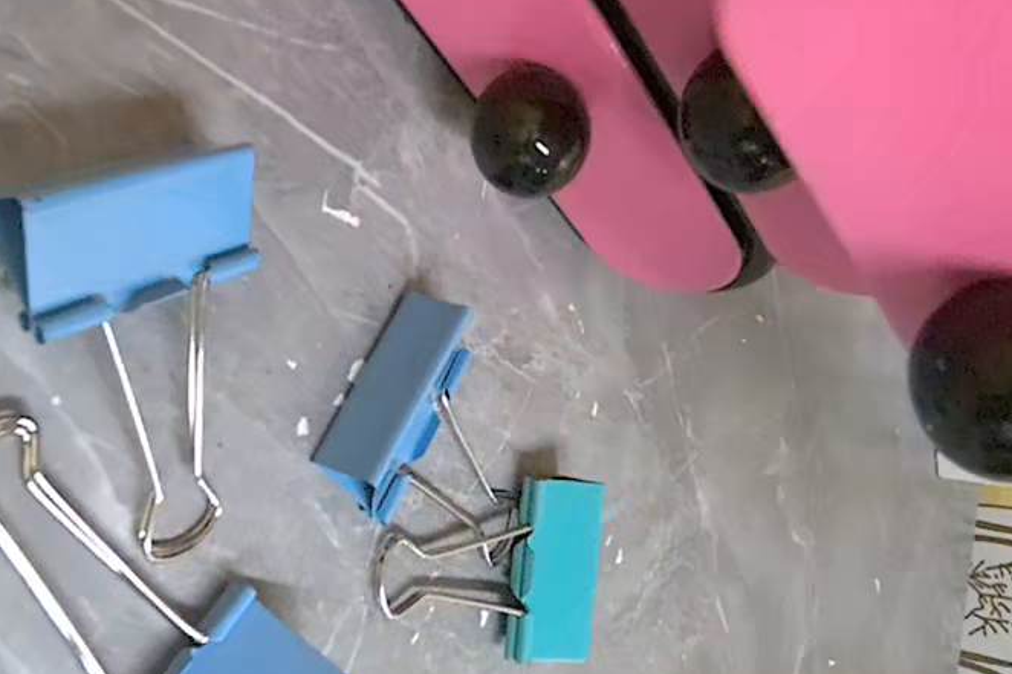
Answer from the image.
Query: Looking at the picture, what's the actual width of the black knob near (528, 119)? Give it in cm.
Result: ~2.8 cm
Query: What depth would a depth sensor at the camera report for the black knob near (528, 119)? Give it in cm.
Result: ~24.6 cm
